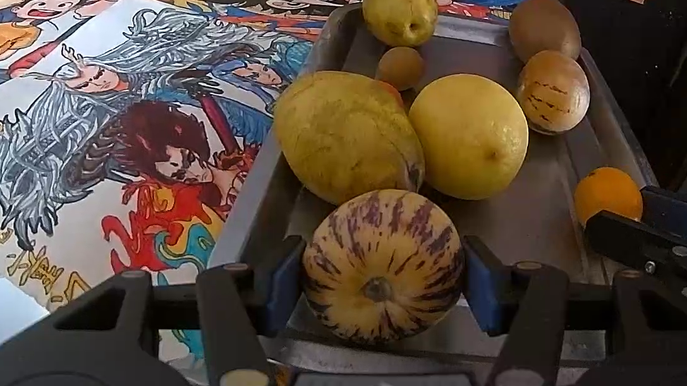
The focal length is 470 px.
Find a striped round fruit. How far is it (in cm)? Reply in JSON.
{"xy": [383, 265], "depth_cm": 11.8}
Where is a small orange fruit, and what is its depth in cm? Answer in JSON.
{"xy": [607, 188], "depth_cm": 20.0}
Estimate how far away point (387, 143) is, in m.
0.181
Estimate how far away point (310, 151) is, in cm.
18.4
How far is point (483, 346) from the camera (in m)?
0.153
